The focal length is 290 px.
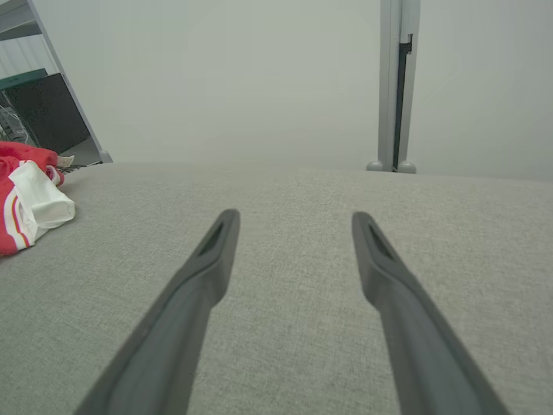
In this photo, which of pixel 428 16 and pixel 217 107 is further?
pixel 217 107

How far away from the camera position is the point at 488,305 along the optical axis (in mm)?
181

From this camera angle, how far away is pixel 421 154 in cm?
59.6

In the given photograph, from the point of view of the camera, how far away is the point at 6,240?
33.5cm

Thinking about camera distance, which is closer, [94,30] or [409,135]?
[409,135]

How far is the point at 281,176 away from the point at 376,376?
28.5 cm

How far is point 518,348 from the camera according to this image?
0.509 ft

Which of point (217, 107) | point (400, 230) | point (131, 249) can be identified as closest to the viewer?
point (400, 230)

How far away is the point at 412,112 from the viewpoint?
55.9cm

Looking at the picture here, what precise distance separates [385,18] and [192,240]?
50.8 cm

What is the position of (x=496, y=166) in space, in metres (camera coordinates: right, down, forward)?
(0.449, -0.084, 0.542)

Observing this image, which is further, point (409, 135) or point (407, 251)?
point (409, 135)

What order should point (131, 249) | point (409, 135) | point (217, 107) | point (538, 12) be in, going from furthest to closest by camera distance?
1. point (217, 107)
2. point (409, 135)
3. point (538, 12)
4. point (131, 249)

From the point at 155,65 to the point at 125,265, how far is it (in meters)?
0.66

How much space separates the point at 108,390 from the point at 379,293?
65 mm

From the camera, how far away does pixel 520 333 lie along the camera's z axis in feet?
0.53

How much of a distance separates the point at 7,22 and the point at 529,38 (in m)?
1.57

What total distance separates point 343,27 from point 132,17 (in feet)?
1.74

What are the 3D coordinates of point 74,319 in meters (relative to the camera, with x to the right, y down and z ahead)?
(-0.163, 0.090, 0.241)

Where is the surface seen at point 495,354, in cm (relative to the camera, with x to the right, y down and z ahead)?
(12.9, 8.7, 15.6)

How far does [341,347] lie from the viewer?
0.18 metres

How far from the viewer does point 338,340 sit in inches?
7.17

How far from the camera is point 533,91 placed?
1.478 feet
